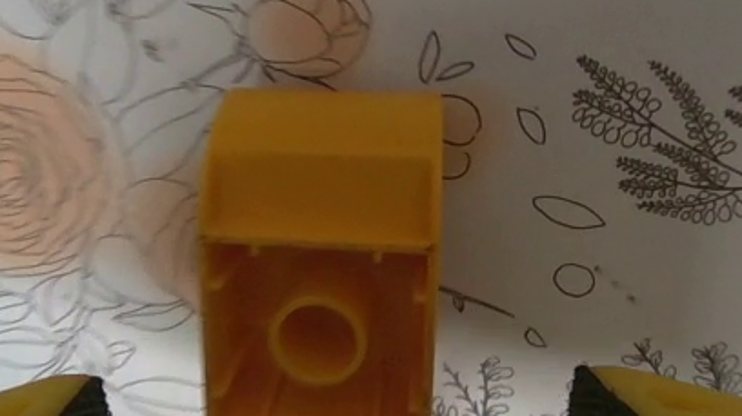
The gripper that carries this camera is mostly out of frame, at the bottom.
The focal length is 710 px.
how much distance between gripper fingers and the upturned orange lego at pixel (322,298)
The fingertips are 1.4cm from the upturned orange lego at pixel (322,298).
